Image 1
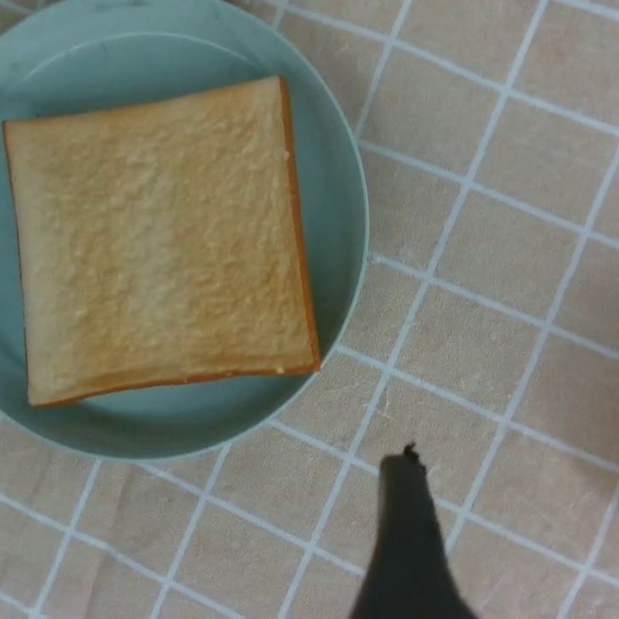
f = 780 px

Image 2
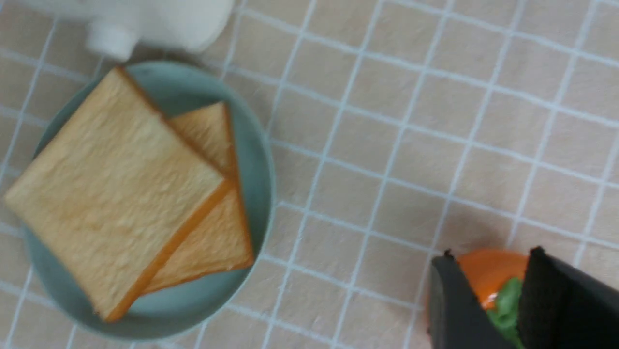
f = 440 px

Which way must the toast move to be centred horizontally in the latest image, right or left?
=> right
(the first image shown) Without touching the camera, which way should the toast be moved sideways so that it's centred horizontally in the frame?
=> right
